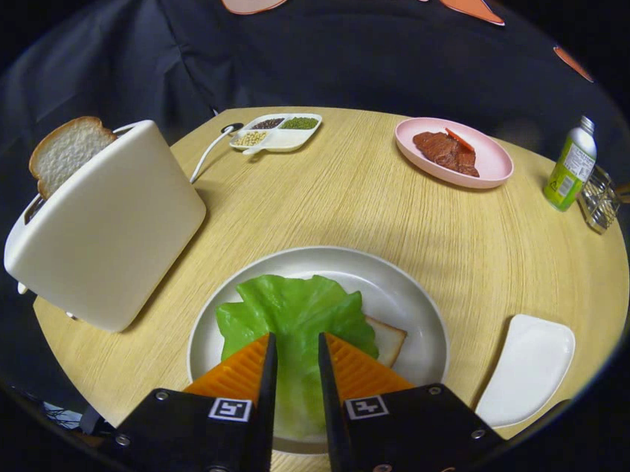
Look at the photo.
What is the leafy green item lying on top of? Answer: It is lying on a slice of bread on the round plate.
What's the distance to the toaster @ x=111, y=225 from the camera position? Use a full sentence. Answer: The toaster @ x=111, y=225 appears at a camera distance of 15.7 centimeters.
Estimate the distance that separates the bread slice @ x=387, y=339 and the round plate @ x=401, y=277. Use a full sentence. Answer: The real-world distance between the bread slice @ x=387, y=339 and the round plate @ x=401, y=277 is approximately 5.7 centimeters.
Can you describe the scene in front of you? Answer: I see a light wooden table set up for preparing food, with a dark cloth behind it. A plate with bread and lettuce is right in front of my gripper, and a toaster holding bread is on the left. Further back are a divided dish with small portions of food, a pink plate with brown food on it, and a green and white bottle.
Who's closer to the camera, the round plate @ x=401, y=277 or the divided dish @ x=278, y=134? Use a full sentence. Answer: Between the round plate @ x=401, y=277 and the divided dish @ x=278, y=134, the one closer to the camera is the round plate.
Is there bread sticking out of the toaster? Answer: Yes, there is.
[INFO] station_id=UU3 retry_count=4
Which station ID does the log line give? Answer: UU3
